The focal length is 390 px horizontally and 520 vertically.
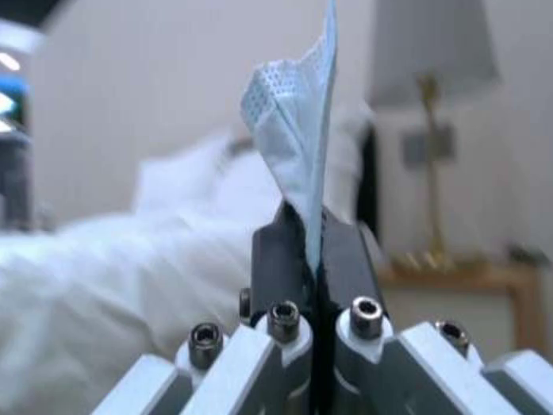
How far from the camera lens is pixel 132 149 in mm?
2458

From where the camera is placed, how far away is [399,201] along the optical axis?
136.8 centimetres

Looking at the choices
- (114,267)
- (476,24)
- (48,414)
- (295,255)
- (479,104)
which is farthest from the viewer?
(479,104)

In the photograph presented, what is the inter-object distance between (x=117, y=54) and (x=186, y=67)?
776mm

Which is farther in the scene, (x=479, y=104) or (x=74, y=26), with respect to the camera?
(x=74, y=26)

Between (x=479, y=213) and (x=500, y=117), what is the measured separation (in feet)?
0.725

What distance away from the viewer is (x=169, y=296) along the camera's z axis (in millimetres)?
671

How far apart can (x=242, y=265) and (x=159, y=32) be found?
178.9 cm

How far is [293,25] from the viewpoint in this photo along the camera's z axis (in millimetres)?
1646

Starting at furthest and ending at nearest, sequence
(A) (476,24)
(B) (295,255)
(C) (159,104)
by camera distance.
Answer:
(C) (159,104)
(A) (476,24)
(B) (295,255)

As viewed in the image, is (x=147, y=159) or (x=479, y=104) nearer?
(x=479, y=104)

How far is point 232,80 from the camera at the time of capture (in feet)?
6.185

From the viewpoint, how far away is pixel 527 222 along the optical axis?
1113mm

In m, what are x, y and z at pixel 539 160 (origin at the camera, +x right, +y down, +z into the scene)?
(0.735, -0.098, 1.103)

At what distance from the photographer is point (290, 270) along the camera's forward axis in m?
0.107

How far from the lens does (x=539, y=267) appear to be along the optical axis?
38.22 inches

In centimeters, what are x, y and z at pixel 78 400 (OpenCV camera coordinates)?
(-28.5, 20.8, 54.1)

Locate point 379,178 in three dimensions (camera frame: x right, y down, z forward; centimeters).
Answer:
(37.5, -7.9, 142.2)

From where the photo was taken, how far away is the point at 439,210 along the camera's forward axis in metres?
1.271

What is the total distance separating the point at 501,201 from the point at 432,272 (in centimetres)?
40.6

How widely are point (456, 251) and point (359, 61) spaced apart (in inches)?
24.18

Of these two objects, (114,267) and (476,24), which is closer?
(114,267)

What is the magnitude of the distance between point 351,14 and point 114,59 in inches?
69.88
